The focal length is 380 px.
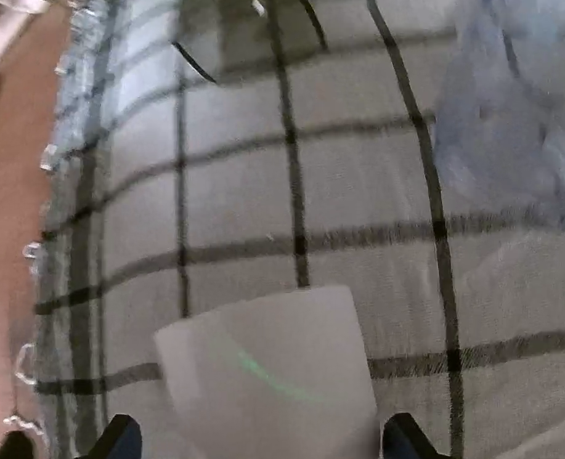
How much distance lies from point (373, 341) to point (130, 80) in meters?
0.226

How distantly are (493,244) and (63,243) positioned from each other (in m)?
0.241

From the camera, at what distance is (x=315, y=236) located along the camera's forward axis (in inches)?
6.34

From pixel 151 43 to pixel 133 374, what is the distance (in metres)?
0.225

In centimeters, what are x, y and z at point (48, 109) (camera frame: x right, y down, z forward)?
(-20.5, -12.2, 28.6)

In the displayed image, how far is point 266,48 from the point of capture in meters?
0.202

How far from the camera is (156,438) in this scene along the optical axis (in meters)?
0.160

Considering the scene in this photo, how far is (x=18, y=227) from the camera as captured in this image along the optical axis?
25.6 cm

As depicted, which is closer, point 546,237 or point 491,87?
point 546,237

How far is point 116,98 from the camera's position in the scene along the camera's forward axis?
238 millimetres

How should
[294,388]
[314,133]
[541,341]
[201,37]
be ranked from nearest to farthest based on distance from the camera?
[294,388], [541,341], [314,133], [201,37]

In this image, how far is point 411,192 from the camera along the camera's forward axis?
15.2cm

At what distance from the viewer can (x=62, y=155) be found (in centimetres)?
24.6

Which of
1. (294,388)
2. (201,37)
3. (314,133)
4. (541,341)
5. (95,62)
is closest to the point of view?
(294,388)

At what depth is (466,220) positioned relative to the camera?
141mm

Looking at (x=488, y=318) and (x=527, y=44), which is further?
(x=527, y=44)

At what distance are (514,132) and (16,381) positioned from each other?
346mm

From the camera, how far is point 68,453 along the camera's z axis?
17.8cm

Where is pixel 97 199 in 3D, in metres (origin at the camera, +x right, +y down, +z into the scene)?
(-0.113, -0.023, 0.216)

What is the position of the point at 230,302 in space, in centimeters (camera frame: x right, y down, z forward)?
(-2.3, 3.2, 16.6)

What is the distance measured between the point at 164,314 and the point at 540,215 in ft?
0.581

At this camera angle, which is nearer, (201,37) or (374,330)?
(374,330)

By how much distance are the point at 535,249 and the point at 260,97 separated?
0.486 ft
